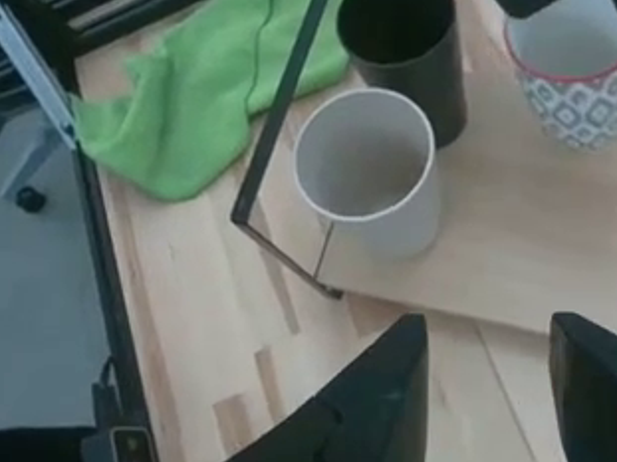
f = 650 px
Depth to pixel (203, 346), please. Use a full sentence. Pixel (203, 346) sits 565 millimeters from the camera.
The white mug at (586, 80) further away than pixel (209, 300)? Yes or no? no
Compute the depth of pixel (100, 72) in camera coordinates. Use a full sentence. The camera is separated from pixel (100, 72) by 712 millimeters.
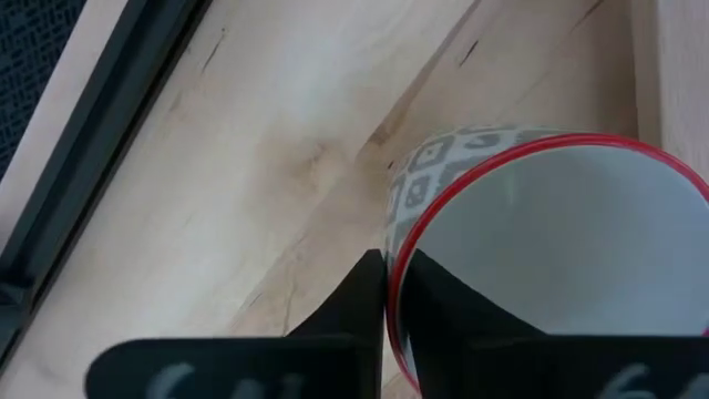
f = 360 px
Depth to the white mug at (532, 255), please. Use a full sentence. The white mug at (532, 255) sits 121 millimeters from the camera.
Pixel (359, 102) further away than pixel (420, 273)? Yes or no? yes
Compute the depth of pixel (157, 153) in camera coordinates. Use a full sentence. The camera is separated from pixel (157, 153) by 182 millimeters.
